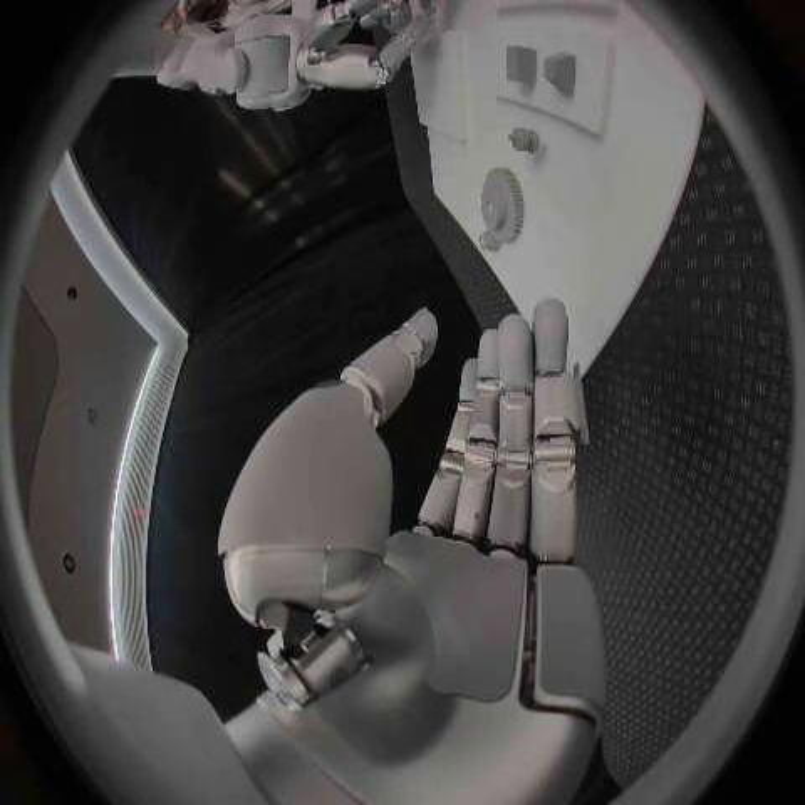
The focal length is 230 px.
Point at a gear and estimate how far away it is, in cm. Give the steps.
Position in the image: (500, 208)
Endpoints: (501, 246), (504, 169)
Size in the image = √((504 - 501)² + (246 - 169)²) = 77 px
True size ≈ 6.3 cm
Depth = focal length · true size / size in the image = 230 · 6.3 / 77 = 18.8 cm
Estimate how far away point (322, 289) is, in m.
1.157
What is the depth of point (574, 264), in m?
0.132
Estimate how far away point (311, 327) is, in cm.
108.7
